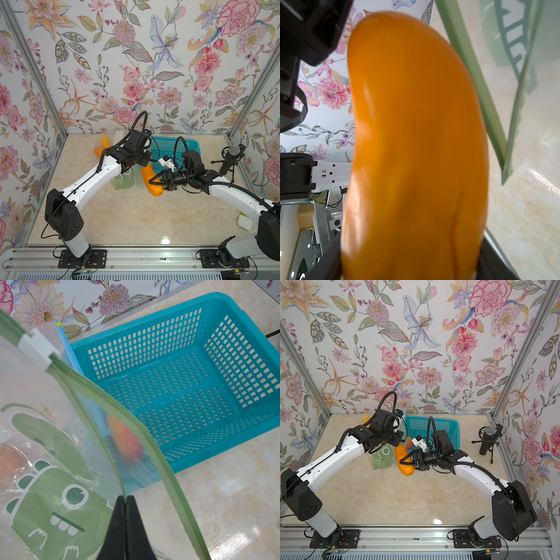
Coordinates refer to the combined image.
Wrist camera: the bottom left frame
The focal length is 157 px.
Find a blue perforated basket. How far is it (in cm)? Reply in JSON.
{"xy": [220, 376], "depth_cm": 35.8}
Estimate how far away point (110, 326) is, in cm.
44.5
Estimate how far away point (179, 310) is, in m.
0.308
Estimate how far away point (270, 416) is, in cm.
25.0
